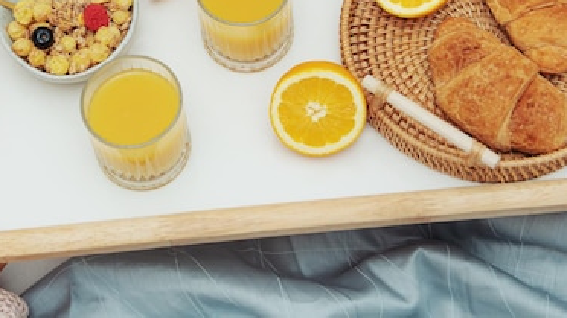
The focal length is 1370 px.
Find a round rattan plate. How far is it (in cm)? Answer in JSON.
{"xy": [413, 78], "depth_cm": 113.8}
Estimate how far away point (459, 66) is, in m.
1.10
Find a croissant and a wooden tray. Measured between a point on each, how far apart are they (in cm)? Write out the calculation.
Croissant: pixel (499, 92), depth ~ 107.5 cm
Wooden tray: pixel (372, 204), depth ~ 108.0 cm
Gap across the image ~ 13.3 cm
Depth gap = 108.0 - 107.5 = 0.5 cm
Total distance = sqrt(gap across the image**2 + depth gap**2) = sqrt(13.3**2 + 0.5**2) = 13.3 cm
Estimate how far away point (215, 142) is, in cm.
112.6
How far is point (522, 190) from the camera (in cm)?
107.5
